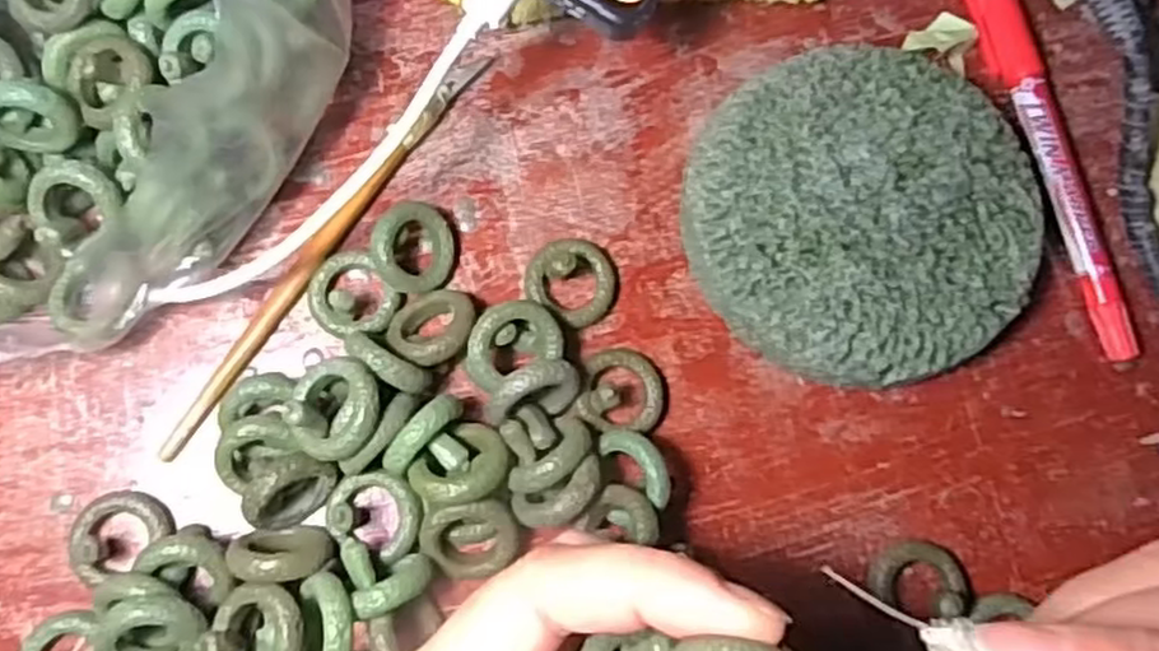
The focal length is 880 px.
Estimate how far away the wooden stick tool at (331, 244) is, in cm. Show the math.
Opposite edges: (469, 64), (157, 454)
Real size across the line of sight ≈ 15.4 cm
Size in the image = √((469 - 157)² + (454 - 64)²) = 499 px
Depth = focal length · real size / size in the image = 880 · 15.4 / 499 = 27.2 cm
